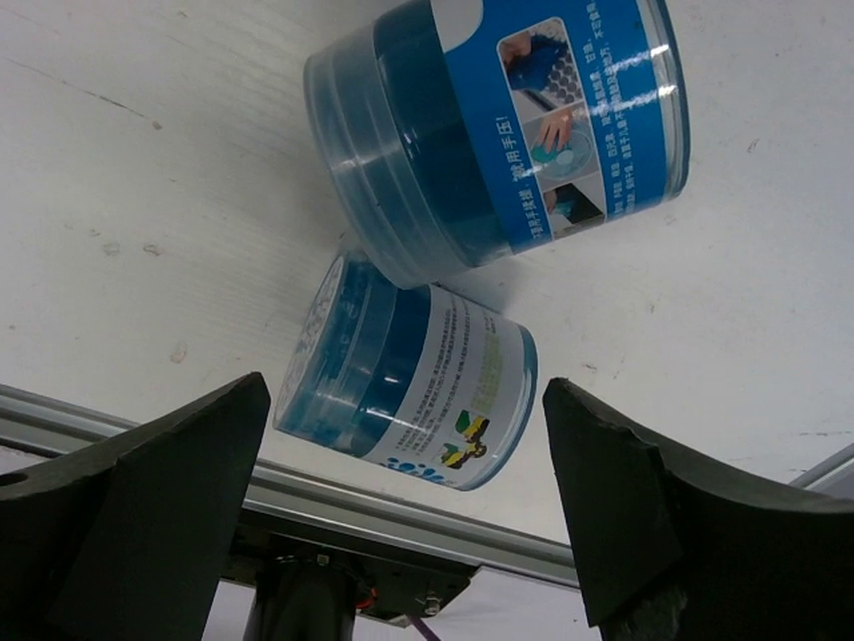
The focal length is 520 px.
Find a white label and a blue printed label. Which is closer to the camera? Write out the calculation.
White label: at (451, 426), depth ≈ 15.6 cm
Blue printed label: at (558, 94), depth ≈ 9.5 cm
Depths: 9.5 < 15.6
Closer to the camera: blue printed label
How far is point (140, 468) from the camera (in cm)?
8.3
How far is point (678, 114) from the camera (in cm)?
9.8
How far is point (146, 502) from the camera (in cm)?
8.5
